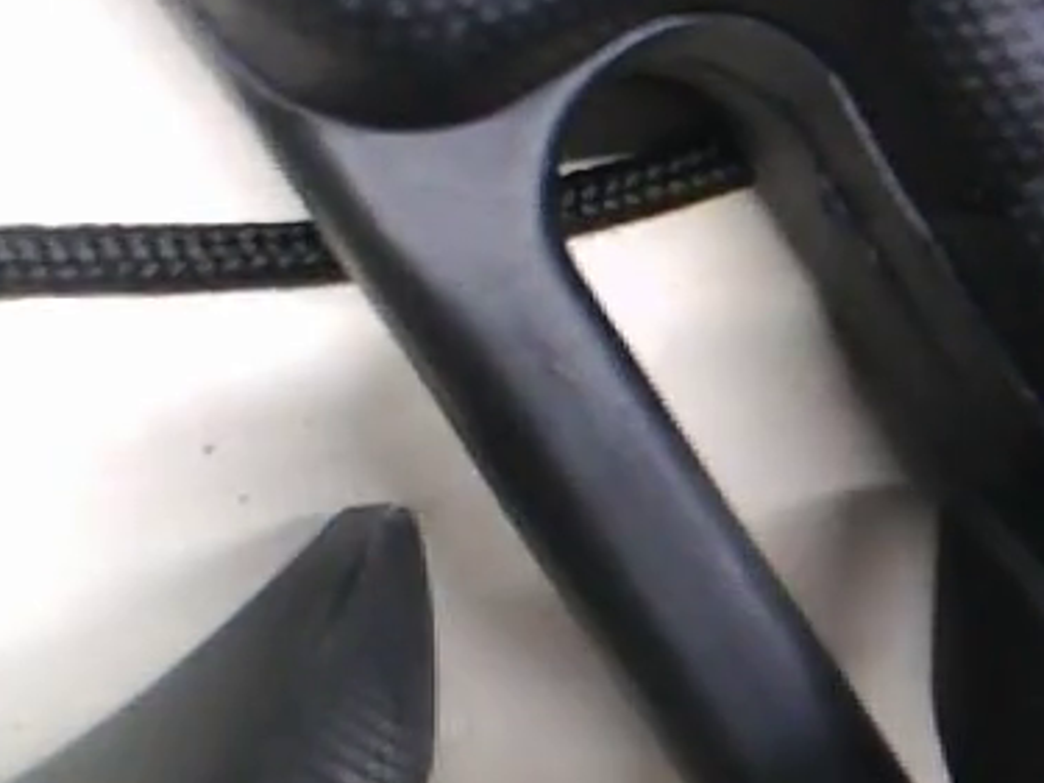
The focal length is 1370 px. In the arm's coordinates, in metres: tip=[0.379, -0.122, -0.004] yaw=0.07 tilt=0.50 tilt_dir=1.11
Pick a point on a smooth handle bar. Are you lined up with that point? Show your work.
Smooth handle bar: pixel (619, 525)
Going straight down, the gripper lands at: (690, 659)
Gap right in the picture ≈ -0.012 m
Gap up in the picture ≈ 0.015 m
Picture right, in the arm's axes = (cos(yaw), sin(yaw)) = (cos(0.07), sin(0.07)) = (0.998, 0.070)
Picture up, in the arm's axes = (-sin(yaw), cos(yaw)) = (-0.070, 0.998)
Move = gap right × picture right + gap up × picture up = -0.012 × (0.998, 0.070) + 0.015 × (-0.070, 0.998) = (-0.013, 0.014) m
Goal = tip + move = (0.379, -0.122) + (-0.013, 0.014) = (0.366, -0.108) m
Distance to move = √((-0.013)² + 0.014²) = 0.019 m
Lined up (within 0.02 m)? 0.019 < 0.02, so yes
